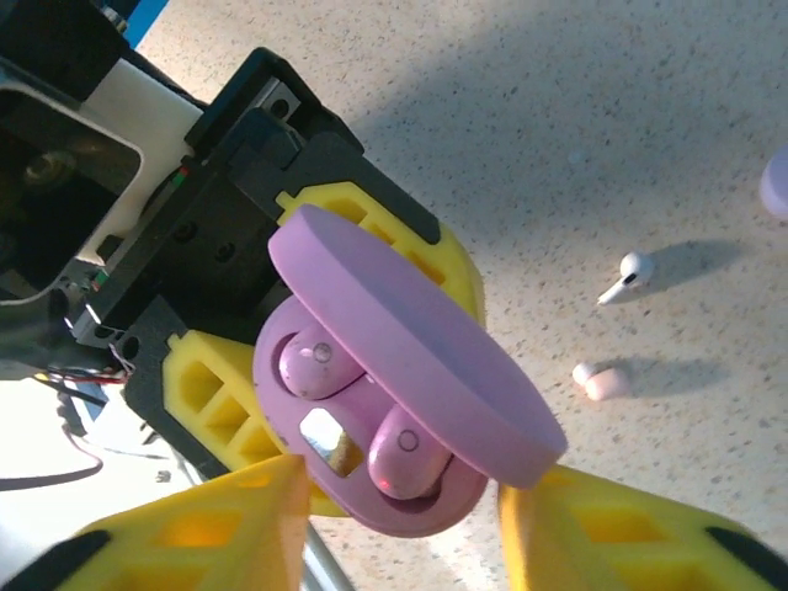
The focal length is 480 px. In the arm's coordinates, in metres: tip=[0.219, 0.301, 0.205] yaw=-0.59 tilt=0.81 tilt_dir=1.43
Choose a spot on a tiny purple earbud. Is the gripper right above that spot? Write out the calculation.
Tiny purple earbud: pixel (315, 366)
Going straight down, the gripper lands at: (402, 479)
Gap right in the image ≈ -0.015 m
Gap up in the image ≈ 0.021 m
Image right, in the arm's axes = (cos(yaw), sin(yaw)) = (cos(-0.59), sin(-0.59)) = (0.831, -0.556)
Image up, in the arm's axes = (-sin(yaw), cos(yaw)) = (0.556, 0.831)
Move = gap right × image right + gap up × image up = -0.015 × (0.831, -0.556) + 0.021 × (0.556, 0.831) = (-0.001, 0.026) m
Target = tip + move = (0.219, 0.301) + (-0.001, 0.026) = (0.218, 0.327) m
Length of the move = √((-0.001)² + 0.026²) = 0.026 m
Lined up (within 0.02 m)? 0.026 ≥ 0.02, so no
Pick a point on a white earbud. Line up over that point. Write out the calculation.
White earbud: pixel (635, 265)
Going straight down, the gripper lands at: (402, 479)
Gap right in the image ≈ 0.055 m
Gap up in the image ≈ 0.089 m
Image right, in the arm's axes = (cos(yaw), sin(yaw)) = (cos(-0.59), sin(-0.59)) = (0.831, -0.556)
Image up, in the arm's axes = (-sin(yaw), cos(yaw)) = (0.556, 0.831)
Move = gap right × image right + gap up × image up = 0.055 × (0.831, -0.556) + 0.089 × (0.556, 0.831) = (0.095, 0.043) m
Target = tip + move = (0.219, 0.301) + (0.095, 0.043) = (0.314, 0.344) m
Length of the move = √(0.095² + 0.043²) = 0.104 m
Lined up before moving (within 0.02 m)? 0.104 ≥ 0.02, so no
